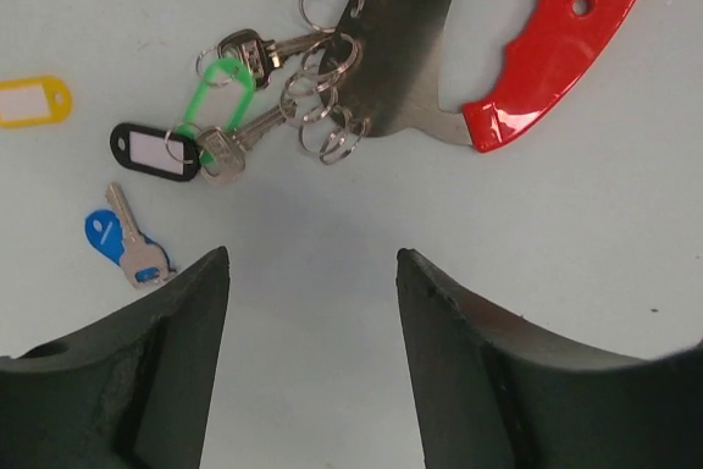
Input: Which side of the green tag at (221, 89) is the yellow-tagged key at (26, 103) on, right or left?
Output: left
Input: Suppose the picture is drawn on a screen starting at its top row. Which shows up first, the black tag at (155, 150) or the blue key at (118, 242)?
Output: the black tag
Input: If objects were handed over in order from the top of the image to the bottom, which of the blue key at (118, 242) or the black tag at (155, 150) would be handed over last?
Output: the blue key
Input: Assuming grippers parked at each side edge of the image and the closer one picks things up, will the right gripper pick up the black tag at (155, 150)?
Output: no
